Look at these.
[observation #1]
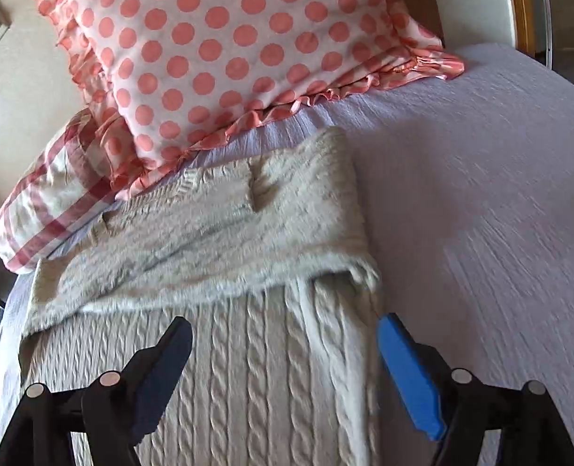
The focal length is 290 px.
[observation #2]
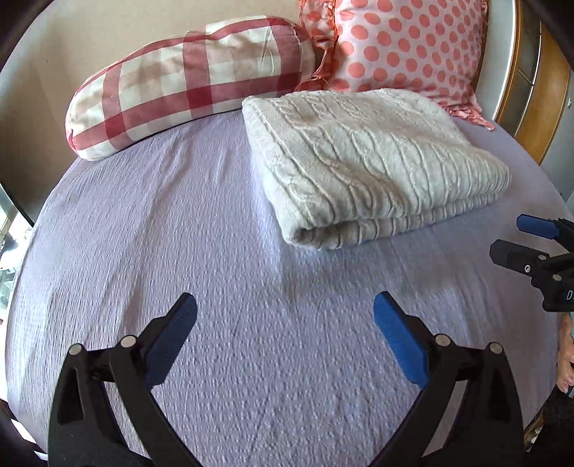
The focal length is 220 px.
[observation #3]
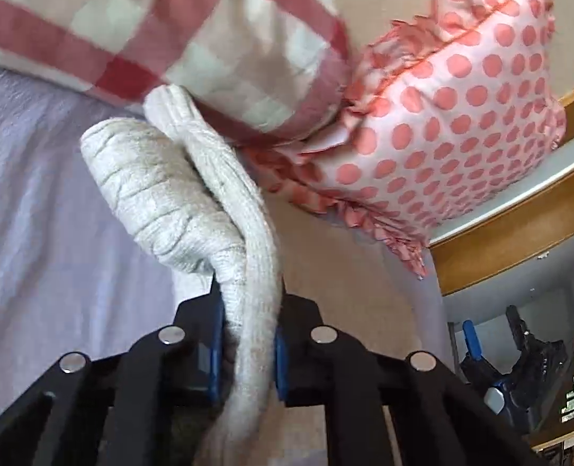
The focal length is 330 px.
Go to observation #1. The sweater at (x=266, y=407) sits 5.2 in from the camera.
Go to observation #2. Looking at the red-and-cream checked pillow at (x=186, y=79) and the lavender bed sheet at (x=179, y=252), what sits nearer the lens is the lavender bed sheet.
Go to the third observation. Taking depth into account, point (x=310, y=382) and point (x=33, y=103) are 7.7 in apart.
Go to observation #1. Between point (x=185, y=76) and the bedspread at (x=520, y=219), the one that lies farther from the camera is point (x=185, y=76).
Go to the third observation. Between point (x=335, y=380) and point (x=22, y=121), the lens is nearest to point (x=335, y=380).
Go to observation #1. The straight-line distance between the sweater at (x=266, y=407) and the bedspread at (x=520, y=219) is 8.1 in.
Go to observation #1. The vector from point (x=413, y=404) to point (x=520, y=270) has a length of 4.8 in.
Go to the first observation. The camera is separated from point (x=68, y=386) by 7.3 in.
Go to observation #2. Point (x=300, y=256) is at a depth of 5.8 in.
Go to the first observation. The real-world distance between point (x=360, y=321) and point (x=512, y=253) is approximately 4.3 in.
